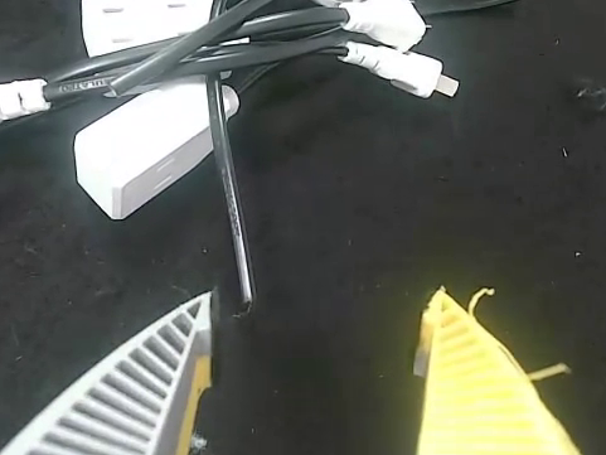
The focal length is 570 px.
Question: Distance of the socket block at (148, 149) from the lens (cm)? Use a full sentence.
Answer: The socket block at (148, 149) is at a depth of 17.0 centimetres.

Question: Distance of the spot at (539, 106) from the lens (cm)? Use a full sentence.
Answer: The spot at (539, 106) is at a depth of 25.2 centimetres.

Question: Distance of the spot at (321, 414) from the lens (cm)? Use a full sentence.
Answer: The spot at (321, 414) is at a depth of 18.4 centimetres.

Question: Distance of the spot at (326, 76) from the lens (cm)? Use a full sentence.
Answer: The spot at (326, 76) is at a depth of 22.9 centimetres.

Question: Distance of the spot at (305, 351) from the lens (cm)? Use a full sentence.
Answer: The spot at (305, 351) is at a depth of 18.9 centimetres.

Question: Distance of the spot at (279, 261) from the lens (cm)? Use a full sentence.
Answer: The spot at (279, 261) is at a depth of 19.7 centimetres.

